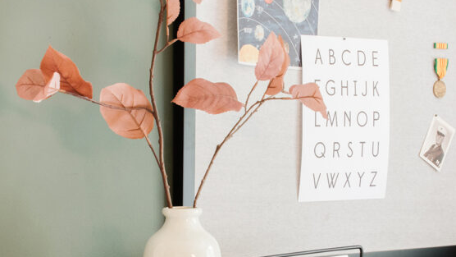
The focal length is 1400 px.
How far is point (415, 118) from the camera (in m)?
2.321
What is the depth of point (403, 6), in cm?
229.6
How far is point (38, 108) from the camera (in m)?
1.914
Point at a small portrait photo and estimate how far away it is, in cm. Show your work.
Position in the image: (437, 142)
Endpoints: (431, 167), (442, 118)
Size in the image = √((442 − 431)² + (167 − 118)²) = 50 px
Real size ≈ 8.4 cm
Distance from the camera = focal length × real size / size in the image = 1400 × 8.4 / 50 = 235.2 cm
